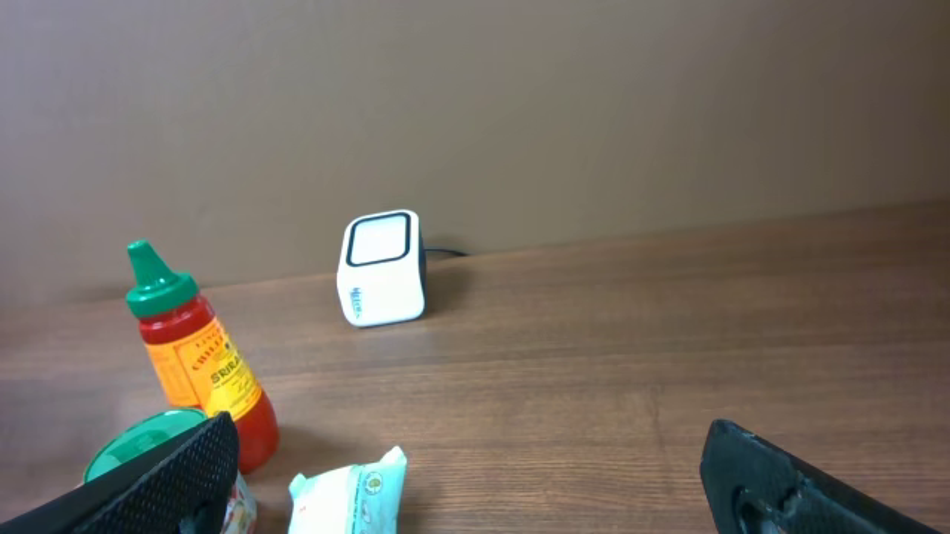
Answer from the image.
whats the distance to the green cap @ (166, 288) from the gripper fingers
Approx. 11.2 inches
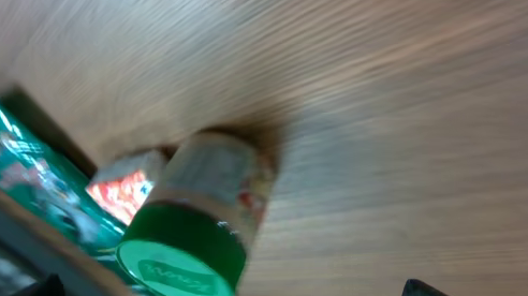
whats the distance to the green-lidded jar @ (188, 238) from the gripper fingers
Approx. 2.6 inches
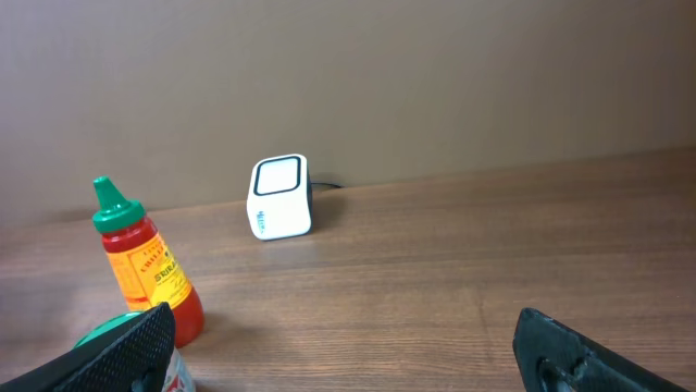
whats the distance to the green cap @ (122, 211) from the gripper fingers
Approx. 11.2 inches
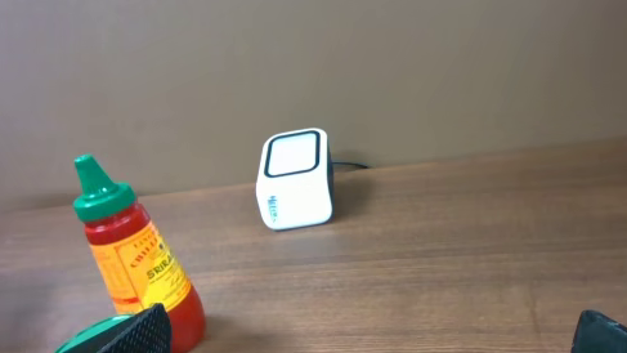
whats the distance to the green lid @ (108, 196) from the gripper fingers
Approx. 11.2 inches
